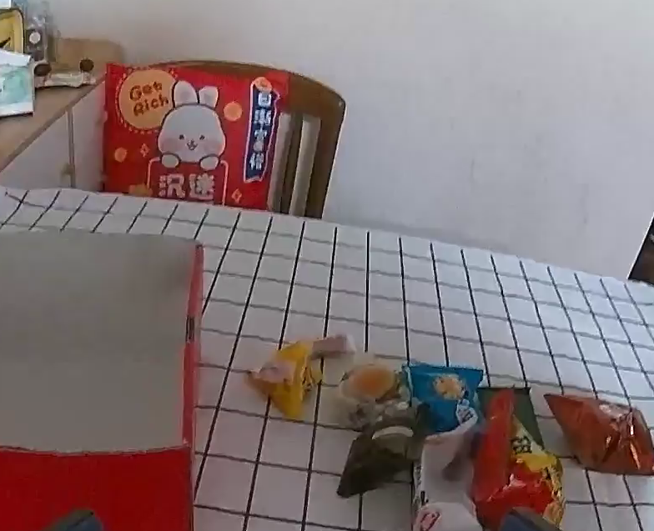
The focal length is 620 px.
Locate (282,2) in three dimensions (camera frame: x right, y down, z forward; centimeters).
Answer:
(-8.4, -53.3, 117.6)

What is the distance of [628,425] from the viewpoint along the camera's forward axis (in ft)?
1.46

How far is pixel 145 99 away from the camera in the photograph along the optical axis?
1126 millimetres

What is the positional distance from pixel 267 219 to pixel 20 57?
1.646 feet

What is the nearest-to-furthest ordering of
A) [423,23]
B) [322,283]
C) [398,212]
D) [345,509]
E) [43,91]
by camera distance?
[345,509] → [322,283] → [43,91] → [423,23] → [398,212]

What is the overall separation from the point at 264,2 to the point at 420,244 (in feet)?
2.33

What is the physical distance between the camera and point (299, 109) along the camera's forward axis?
48.27 inches

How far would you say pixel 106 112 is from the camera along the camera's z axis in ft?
3.70

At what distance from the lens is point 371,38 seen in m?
1.21

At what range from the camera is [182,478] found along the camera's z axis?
0.995ft

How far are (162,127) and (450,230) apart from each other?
683 millimetres

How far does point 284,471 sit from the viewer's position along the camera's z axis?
421 mm

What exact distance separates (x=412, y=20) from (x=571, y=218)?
1.951ft

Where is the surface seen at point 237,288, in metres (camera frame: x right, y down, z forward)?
(-0.087, 0.021, 0.605)

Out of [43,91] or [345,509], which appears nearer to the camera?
[345,509]

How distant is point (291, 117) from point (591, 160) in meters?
0.68

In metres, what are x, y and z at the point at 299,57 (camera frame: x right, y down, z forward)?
(-0.054, -0.429, 1.236)

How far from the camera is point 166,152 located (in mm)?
1149

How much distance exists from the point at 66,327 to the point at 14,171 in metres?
0.41

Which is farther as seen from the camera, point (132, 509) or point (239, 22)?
point (239, 22)

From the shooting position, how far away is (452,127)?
1306 mm

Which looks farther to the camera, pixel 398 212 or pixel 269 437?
pixel 398 212

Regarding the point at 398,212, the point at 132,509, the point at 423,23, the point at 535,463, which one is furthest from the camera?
the point at 398,212
